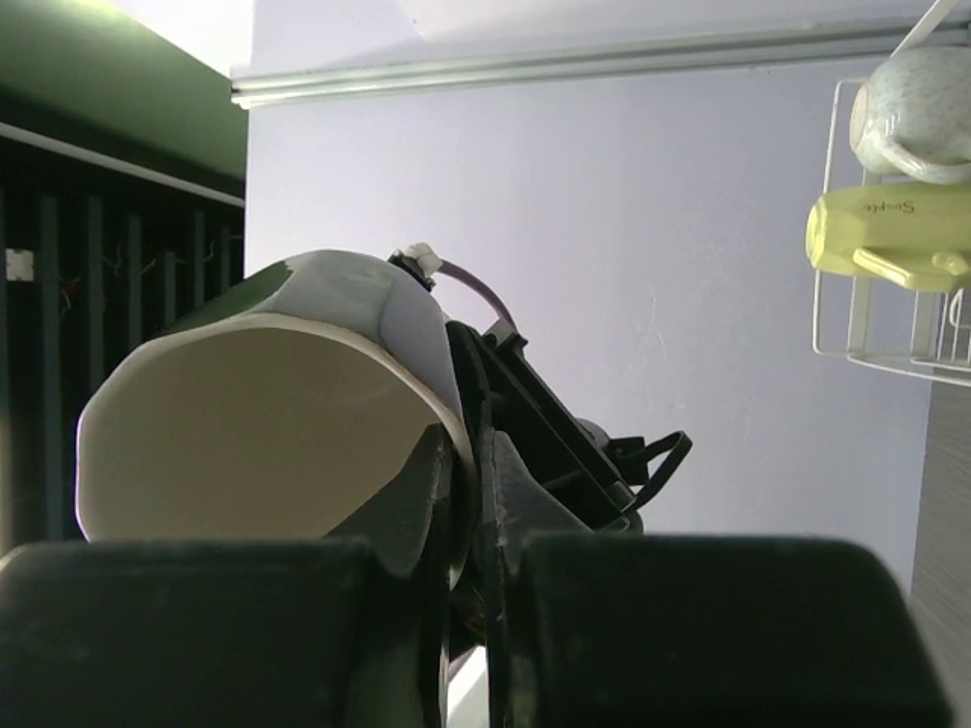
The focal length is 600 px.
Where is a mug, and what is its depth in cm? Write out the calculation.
Location: (912, 109)
Endpoints: (910, 49), (910, 176)
Size in pixels = 176 − 49 = 127 px
Actual size ≈ 9.7 cm
Depth = focal length × actual size / size in pixels = 600 × 9.7 / 127 = 45.8 cm
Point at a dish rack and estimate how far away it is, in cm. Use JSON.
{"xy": [929, 348], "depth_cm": 56.1}
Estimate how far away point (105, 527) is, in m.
0.126
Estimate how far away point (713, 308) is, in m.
0.749
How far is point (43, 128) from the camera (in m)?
1.680
